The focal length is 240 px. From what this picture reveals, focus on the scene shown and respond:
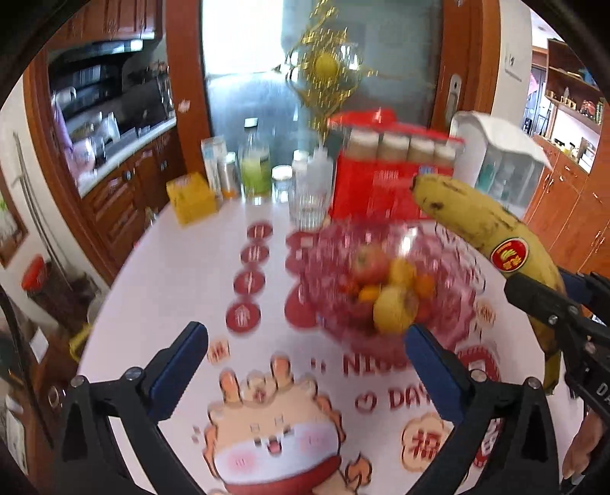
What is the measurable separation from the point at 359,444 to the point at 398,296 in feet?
0.659

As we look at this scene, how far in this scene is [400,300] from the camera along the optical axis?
28.5 cm

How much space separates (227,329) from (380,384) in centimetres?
23.4

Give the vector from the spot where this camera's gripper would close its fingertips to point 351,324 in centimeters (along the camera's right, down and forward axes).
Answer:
(6.6, 5.7, 18.0)

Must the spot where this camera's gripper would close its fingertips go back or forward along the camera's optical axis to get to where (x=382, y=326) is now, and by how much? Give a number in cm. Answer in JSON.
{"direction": "forward", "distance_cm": 15.9}

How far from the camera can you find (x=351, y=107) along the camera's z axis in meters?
0.494

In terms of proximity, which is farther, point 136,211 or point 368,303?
point 136,211

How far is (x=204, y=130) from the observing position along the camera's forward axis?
1.689 feet

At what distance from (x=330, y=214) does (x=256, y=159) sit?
210 mm

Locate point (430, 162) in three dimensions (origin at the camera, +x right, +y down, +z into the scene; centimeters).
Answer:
(26.5, -20.0, 40.9)

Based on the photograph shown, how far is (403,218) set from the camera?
19.66 inches

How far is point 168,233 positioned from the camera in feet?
1.593

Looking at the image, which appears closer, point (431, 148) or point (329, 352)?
point (329, 352)

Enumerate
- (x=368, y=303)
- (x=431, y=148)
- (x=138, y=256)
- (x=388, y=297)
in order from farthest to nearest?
1. (x=138, y=256)
2. (x=431, y=148)
3. (x=368, y=303)
4. (x=388, y=297)

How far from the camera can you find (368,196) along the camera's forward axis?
0.450m

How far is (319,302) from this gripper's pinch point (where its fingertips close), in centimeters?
16.9

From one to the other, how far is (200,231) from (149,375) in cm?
47.1

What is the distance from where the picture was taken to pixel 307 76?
441 millimetres

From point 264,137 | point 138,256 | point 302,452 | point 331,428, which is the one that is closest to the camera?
point 302,452

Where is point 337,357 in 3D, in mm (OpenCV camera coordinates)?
(47, 137, 301)

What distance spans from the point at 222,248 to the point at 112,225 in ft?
3.636

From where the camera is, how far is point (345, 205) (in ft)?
1.542

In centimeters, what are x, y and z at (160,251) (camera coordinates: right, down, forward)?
(-31.2, -1.4, 44.3)

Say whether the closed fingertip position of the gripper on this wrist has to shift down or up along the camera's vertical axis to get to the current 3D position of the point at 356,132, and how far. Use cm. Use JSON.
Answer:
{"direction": "up", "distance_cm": 26.5}

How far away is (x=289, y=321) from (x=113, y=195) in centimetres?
134.3

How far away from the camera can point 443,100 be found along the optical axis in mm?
435

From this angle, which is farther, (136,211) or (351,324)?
(136,211)
